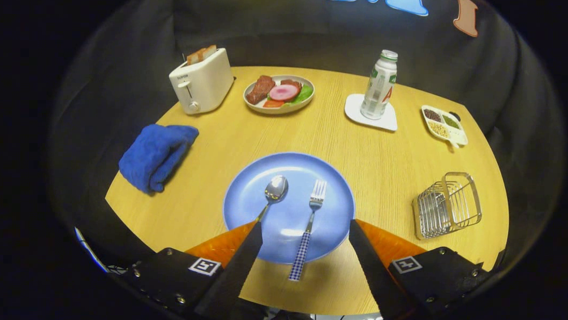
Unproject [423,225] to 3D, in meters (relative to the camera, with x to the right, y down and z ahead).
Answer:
(0.223, 0.128, 0.203)

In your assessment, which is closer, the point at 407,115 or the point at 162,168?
the point at 162,168

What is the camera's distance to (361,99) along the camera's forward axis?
0.450 metres

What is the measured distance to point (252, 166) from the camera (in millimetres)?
309

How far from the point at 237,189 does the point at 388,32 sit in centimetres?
66.5

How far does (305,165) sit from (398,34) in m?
0.572

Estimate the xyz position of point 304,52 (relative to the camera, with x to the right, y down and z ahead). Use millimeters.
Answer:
(62, -455, 538)

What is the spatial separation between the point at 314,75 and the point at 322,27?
215 mm

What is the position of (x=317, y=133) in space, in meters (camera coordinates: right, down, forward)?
(0.073, -0.069, 0.385)

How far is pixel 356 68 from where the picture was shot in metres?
0.521

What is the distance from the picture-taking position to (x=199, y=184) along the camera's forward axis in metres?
0.326

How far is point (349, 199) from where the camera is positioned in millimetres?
255

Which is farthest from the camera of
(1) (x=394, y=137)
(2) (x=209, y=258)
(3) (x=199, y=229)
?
(1) (x=394, y=137)

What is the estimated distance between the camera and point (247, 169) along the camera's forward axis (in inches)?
11.93

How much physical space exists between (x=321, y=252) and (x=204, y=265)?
182 millimetres

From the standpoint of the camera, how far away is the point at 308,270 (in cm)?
20.7

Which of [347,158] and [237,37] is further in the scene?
[237,37]

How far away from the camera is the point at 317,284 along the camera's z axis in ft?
0.624

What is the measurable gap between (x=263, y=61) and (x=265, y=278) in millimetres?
797

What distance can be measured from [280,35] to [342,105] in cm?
40.0

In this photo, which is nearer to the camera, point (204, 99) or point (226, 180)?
point (226, 180)

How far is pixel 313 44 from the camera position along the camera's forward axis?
495 mm

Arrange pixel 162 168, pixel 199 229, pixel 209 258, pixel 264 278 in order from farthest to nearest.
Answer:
pixel 162 168 → pixel 199 229 → pixel 264 278 → pixel 209 258
